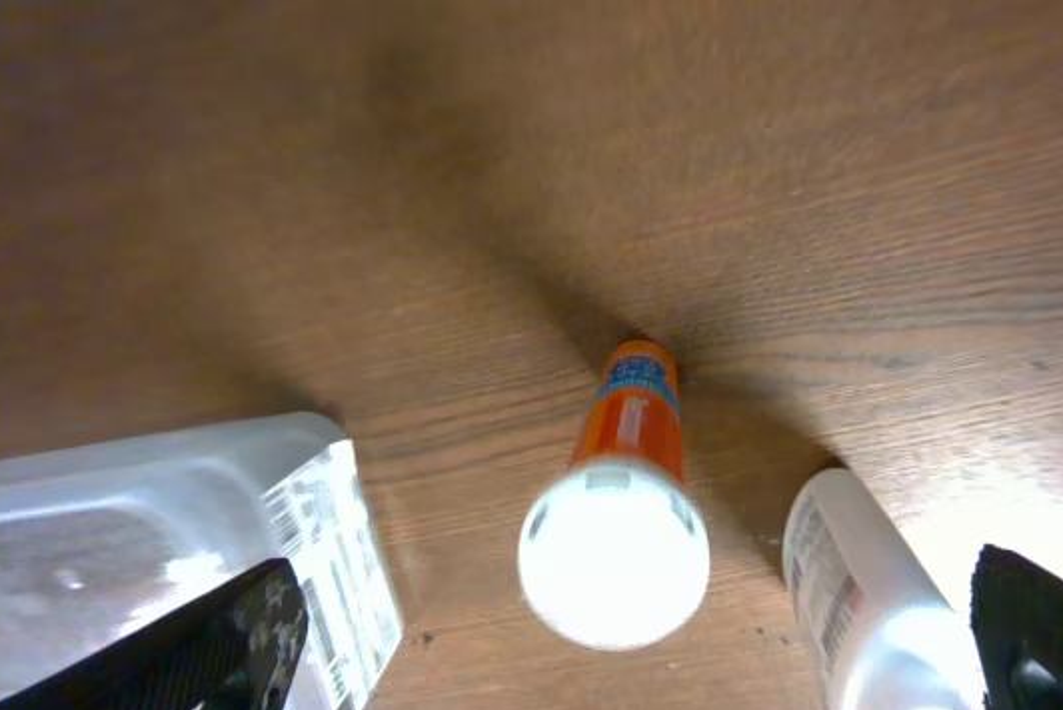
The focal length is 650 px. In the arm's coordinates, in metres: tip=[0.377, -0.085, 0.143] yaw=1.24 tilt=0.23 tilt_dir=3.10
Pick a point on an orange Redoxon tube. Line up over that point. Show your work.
Orange Redoxon tube: at (632, 421)
Spot straight below the gripper: (619, 527)
Gap right in the image ~ 0.001 m
Gap up in the image ~ 0.004 m
Image right, in the arm's axes = (cos(yaw), sin(yaw)) = (cos(1.24), sin(1.24)) = (0.325, 0.946)
Image up, in the arm's axes = (-sin(yaw), cos(yaw)) = (-0.946, 0.325)
Move = gap right * image right + gap up * image up = 0.001 * (0.325, 0.946) + 0.004 * (-0.946, 0.325) = (-0.003, 0.002) m
New position = tip + move = (0.377, -0.085) + (-0.003, 0.002) = (0.374, -0.083) m
Length of the move = sqrt((-0.003)**2 + 0.002**2) = 0.004 m
Lined up to begin with (within 0.02 m)? 0.004 < 0.02, so yes
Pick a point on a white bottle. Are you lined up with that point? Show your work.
White bottle: at (886, 633)
Spot straight below the gripper: (619, 527)
Gap right in the image ~ 0.065 m
Gap up in the image ~ -0.047 m
Image right, in the arm's axes = (cos(yaw), sin(yaw)) = (cos(1.24), sin(1.24)) = (0.325, 0.946)
Image up, in the arm's axes = (-sin(yaw), cos(yaw)) = (-0.946, 0.325)
Move = gap right * image right + gap up * image up = 0.065 * (0.325, 0.946) + (-0.047) * (-0.946, 0.325) = (0.066, 0.046) m
New position = tip + move = (0.377, -0.085) + (0.066, 0.046) = (0.443, -0.039) m
Length of the move = sqrt(0.066**2 + 0.046**2) = 0.080 m
Lined up (within 0.02 m)? 0.080 >= 0.02, so no
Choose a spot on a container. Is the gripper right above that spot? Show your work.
Container: at (122, 523)
Spot straight below the gripper: (619, 527)
Gap right in the image ~ -0.225 m
Gap up in the image ~ -0.077 m
Image right, in the arm's axes = (cos(yaw), sin(yaw)) = (cos(1.24), sin(1.24)) = (0.325, 0.946)
Image up, in the arm's axes = (-sin(yaw), cos(yaw)) = (-0.946, 0.325)
Move = gap right * image right + gap up * image up = -0.225 * (0.325, 0.946) + (-0.077) * (-0.946, 0.325) = (0.000, -0.238) m
New position = tip + move = (0.377, -0.085) + (0.000, -0.238) = (0.377, -0.323) m
Length of the move = sqrt(0.000**2 + (-0.238)**2) = 0.238 m
Lined up (within 0.02 m)? 0.238 >= 0.02, so no
